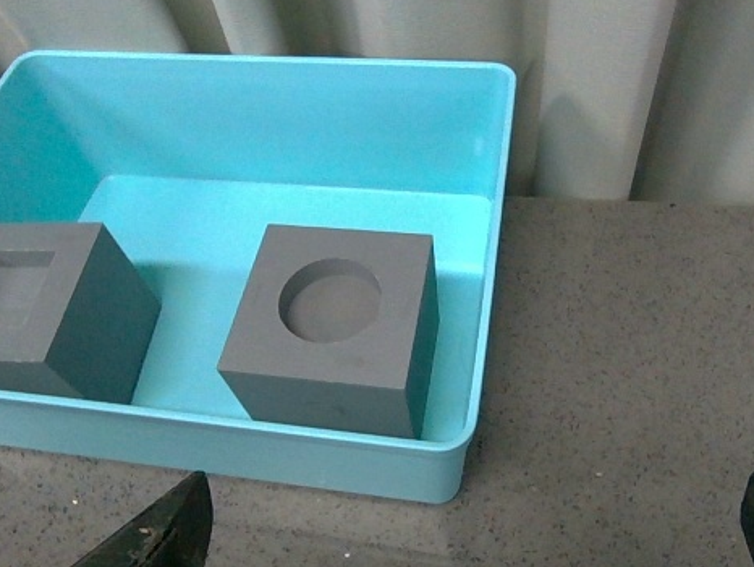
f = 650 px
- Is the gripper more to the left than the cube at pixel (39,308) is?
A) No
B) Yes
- A) No
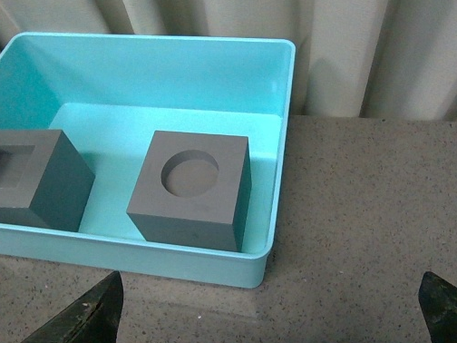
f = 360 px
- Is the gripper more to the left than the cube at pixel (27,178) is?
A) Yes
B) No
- B) No
